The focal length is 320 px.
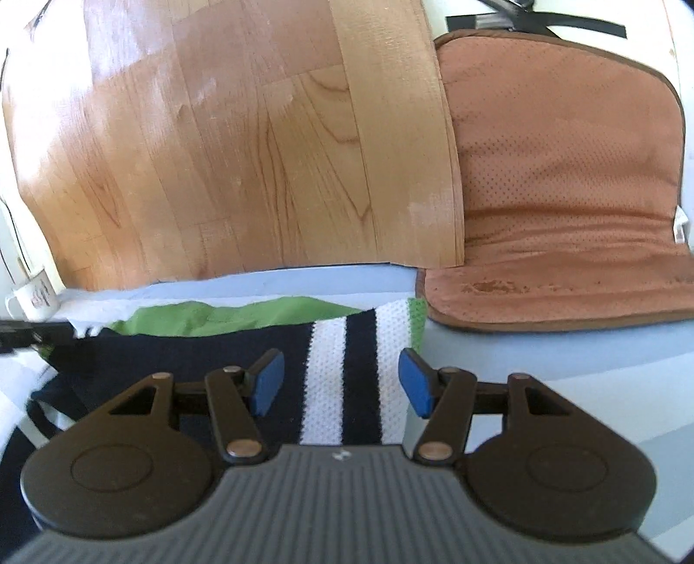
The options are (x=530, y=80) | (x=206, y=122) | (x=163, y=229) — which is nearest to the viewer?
(x=530, y=80)

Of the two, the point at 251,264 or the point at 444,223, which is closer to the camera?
the point at 444,223

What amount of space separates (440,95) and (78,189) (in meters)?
0.535

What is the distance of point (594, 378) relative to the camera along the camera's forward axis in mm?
153

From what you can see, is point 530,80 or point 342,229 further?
point 342,229

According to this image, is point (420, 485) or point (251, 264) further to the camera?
point (251, 264)

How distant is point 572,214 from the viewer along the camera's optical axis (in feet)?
0.876

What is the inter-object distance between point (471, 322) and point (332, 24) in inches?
11.64

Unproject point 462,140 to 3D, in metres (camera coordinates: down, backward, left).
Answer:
(-0.131, -0.273, -0.117)

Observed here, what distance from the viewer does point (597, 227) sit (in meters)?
0.259

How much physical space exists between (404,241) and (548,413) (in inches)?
10.93

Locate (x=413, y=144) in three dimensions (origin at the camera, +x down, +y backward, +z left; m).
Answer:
(-0.128, -0.288, -0.072)

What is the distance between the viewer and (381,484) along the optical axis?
0.158 feet

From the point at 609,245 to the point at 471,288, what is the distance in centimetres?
17.4

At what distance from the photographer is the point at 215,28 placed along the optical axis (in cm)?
25.4

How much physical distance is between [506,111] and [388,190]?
14.6 cm

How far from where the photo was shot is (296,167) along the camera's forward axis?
1.096ft

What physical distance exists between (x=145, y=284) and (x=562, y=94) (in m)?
0.613

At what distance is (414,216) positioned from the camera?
319 millimetres

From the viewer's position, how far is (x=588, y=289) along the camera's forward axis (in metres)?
0.216

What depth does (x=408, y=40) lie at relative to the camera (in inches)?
9.30

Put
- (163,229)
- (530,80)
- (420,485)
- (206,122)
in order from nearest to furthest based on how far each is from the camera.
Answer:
1. (420,485)
2. (530,80)
3. (206,122)
4. (163,229)

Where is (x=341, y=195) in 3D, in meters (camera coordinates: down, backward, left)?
(-0.089, -0.341, -0.003)
